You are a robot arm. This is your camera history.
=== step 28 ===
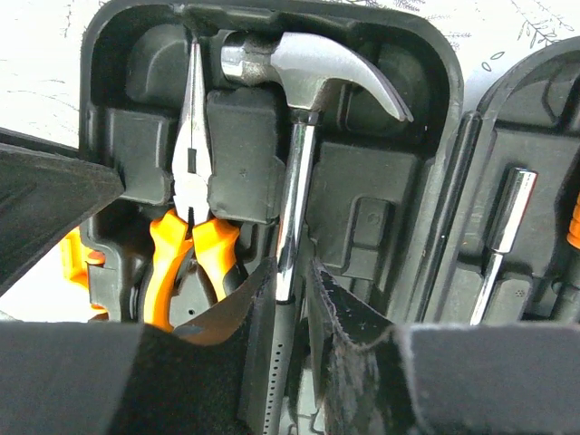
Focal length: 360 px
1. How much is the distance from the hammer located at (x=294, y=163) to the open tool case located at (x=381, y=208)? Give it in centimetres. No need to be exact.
The distance is about 4 cm.
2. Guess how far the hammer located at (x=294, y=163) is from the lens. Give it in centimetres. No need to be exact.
Close to 14 cm.
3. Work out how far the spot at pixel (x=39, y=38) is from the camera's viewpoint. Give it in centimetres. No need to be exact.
Somewhere near 16 cm.
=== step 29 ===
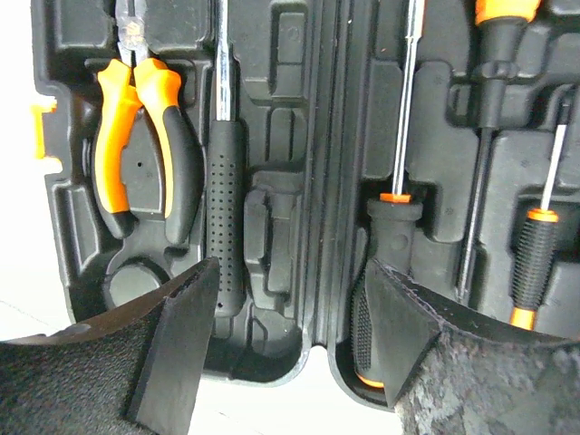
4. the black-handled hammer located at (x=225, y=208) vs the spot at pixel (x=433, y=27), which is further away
The black-handled hammer located at (x=225, y=208) is further.
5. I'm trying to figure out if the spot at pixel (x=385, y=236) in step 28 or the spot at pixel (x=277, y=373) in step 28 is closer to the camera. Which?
The spot at pixel (x=385, y=236) in step 28 is closer.
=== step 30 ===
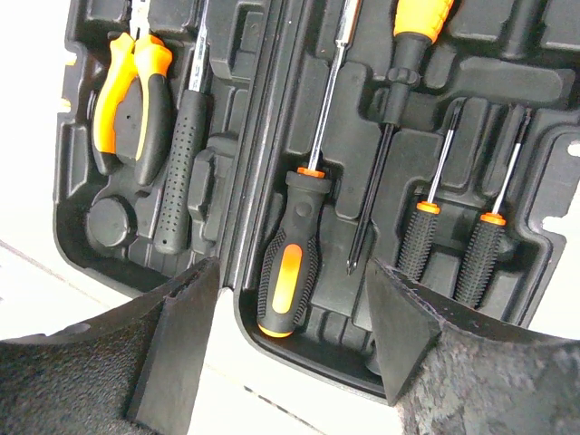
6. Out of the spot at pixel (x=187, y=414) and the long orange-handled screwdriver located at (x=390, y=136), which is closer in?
Pretty sure it's the spot at pixel (x=187, y=414).
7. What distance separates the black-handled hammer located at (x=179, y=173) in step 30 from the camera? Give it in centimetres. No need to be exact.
The depth is 22 cm.
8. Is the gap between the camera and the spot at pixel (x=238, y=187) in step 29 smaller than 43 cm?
Yes.
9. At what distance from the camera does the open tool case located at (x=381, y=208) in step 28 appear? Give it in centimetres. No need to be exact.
Its depth is about 14 cm.
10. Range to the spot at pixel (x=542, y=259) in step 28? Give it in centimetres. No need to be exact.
15 cm, roughly.
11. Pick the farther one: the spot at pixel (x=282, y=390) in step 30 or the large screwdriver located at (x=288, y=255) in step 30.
It's the spot at pixel (x=282, y=390) in step 30.
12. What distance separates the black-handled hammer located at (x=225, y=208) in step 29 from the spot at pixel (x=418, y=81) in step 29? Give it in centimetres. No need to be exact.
11 cm or so.
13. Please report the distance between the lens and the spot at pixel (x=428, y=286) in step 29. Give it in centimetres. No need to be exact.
Its depth is about 17 cm.
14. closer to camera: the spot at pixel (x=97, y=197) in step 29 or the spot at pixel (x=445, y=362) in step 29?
Pretty sure it's the spot at pixel (x=445, y=362) in step 29.
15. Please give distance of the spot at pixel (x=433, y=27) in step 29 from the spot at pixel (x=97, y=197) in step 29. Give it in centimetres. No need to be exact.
~18 cm
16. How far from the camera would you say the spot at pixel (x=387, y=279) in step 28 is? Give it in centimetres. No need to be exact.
About 15 cm.
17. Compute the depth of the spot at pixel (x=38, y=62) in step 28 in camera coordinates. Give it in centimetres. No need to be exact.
Looks like 17 cm.
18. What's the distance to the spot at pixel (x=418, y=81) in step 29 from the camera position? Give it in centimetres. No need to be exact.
The camera is 15 cm from the spot at pixel (x=418, y=81) in step 29.
